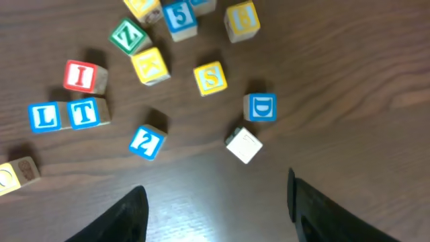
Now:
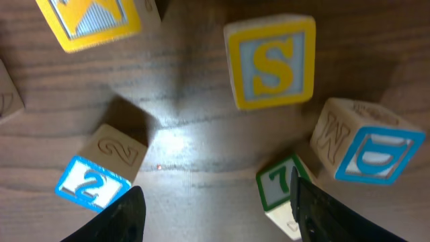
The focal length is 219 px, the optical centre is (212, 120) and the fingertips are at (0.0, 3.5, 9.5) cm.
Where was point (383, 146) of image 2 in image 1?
[263, 102]
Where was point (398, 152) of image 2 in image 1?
[270, 104]
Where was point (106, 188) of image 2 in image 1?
[152, 143]
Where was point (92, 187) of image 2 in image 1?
[145, 143]
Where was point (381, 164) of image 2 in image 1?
[266, 110]
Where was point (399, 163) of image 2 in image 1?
[273, 109]
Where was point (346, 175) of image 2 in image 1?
[254, 118]
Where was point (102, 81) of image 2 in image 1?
[146, 103]
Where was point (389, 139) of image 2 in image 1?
[264, 99]
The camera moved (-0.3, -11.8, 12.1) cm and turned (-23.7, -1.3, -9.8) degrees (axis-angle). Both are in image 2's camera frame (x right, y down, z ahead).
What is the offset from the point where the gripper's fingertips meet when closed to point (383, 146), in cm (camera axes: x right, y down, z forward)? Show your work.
Same point in image 1: (263, 102)
Lens distortion: small
Without the rotation = (263, 102) rotated by (23.7, 1.3, 9.8) degrees = (286, 13)
Disparity in y = 13 - 146 = -133 px
Pixels from centre = 13 - 120 = -107 px
Depth = (focal length · move down - pixels from centre · move ahead) / disparity = (219 · (-11.8) - (-107) · 12.1) / (-133) = (-2584.2 - (-1294.7)) / (-133) = -1289.5 / (-133) = 9.7 cm
Right of the camera = (x - centre x) · depth / focal length = (383 - 212) · 9.7 / 219 = 7.6 cm
Down from the camera = (y - centre y) · depth / focal length = (146 - 120) · 9.7 / 219 = 1.2 cm
From the fingertips = (right, down, depth) - fingertips = (7.6, 1.2, 9.7) - (0.0, 3.5, 9.5) = (7.6, -2.3, 0.2) cm
Between the fingers? no
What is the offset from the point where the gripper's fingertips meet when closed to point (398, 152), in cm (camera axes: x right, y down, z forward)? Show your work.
Same point in image 1: (270, 104)
Lens distortion: small
Without the rotation = (270, 104) rotated by (23.7, 1.3, 9.8) degrees = (293, 17)
Disparity in y = 17 - 152 = -135 px
Pixels from centre = 17 - 120 = -103 px
Depth = (focal length · move down - pixels from centre · move ahead) / disparity = (219 · (-11.8) - (-103) · 12.1) / (-135) = (-2584.2 - (-1246.3)) / (-135) = -1337.9 / (-135) = 9.9 cm
Right of the camera = (x - centre x) · depth / focal length = (398 - 212) · 9.9 / 219 = 8.4 cm
Down from the camera = (y - centre y) · depth / focal length = (152 - 120) · 9.9 / 219 = 1.4 cm
From the fingertips = (right, down, depth) - fingertips = (8.4, 1.4, 9.9) - (0.0, 3.5, 9.5) = (8.4, -2.1, 0.4) cm
Between the fingers? no
